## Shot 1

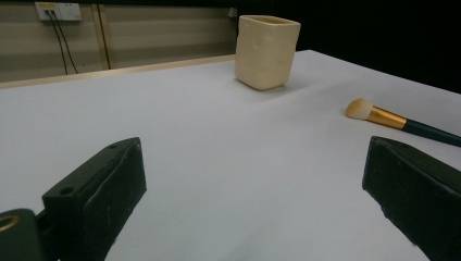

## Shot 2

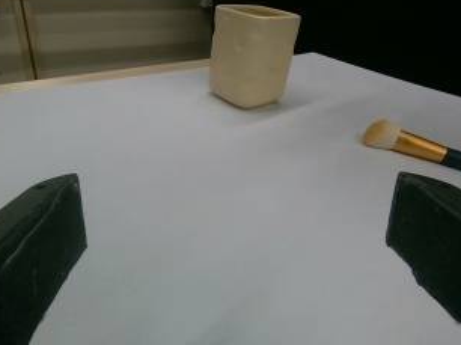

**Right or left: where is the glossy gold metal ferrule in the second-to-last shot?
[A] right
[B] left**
[A]

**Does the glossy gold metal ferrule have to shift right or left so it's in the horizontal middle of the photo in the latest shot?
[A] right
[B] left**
[B]

